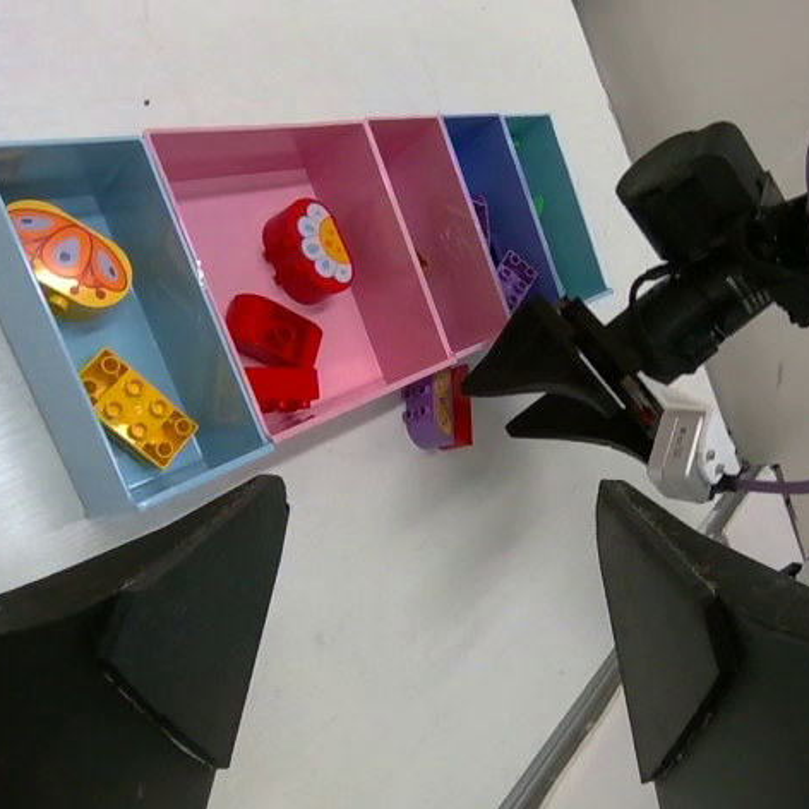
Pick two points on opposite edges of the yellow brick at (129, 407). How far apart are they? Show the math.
Actual span: about 6.3 cm
Edge pixels: (85, 369), (179, 451)
Span in pixels = sqrt((179 - 85)^2 + (451 - 369)^2) = 125 px
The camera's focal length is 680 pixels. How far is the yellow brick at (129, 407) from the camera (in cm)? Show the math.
Depth = focal length * actual span / span in pixels = 680 * 6.3 / 125 = 34.3 cm
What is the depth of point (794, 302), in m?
0.382
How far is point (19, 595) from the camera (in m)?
0.084
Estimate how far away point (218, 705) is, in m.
0.112
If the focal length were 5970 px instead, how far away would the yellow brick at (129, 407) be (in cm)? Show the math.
Depth = focal length * actual span / span in pixels = 5970 * 6.3 / 125 = 300.9 cm
